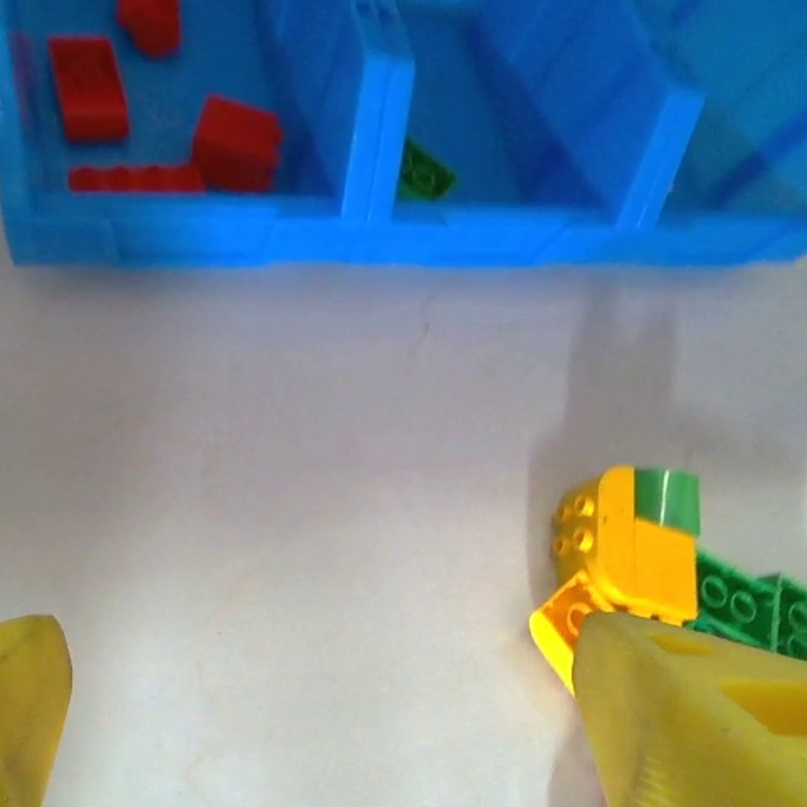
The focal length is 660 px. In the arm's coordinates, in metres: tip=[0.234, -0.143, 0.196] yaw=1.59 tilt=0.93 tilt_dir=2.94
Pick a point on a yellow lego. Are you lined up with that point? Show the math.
Yellow lego: at (621, 547)
Spot straight below the gripper: (189, 697)
Error right in the picture: about 0.183 m
Error up in the picture: about 0.059 m
Picture right, in the arm's axes = (cos(yaw), sin(yaw)) = (cos(1.59), sin(1.59)) = (-0.019, 1.000)
Picture up, in the arm's axes = (-sin(yaw), cos(yaw)) = (-1.000, -0.019)
Move = error right * picture right + error up * picture up = 0.183 * (-0.019, 1.000) + 0.059 * (-1.000, -0.019) = (-0.062, 0.182) m
Goal = tip + move = (0.234, -0.143) + (-0.062, 0.182) = (0.172, 0.039) m
Length of the move = sqrt((-0.062)^2 + 0.182^2) = 0.192 m
Lined up (within 0.02 m)? 0.192 >= 0.02, so no
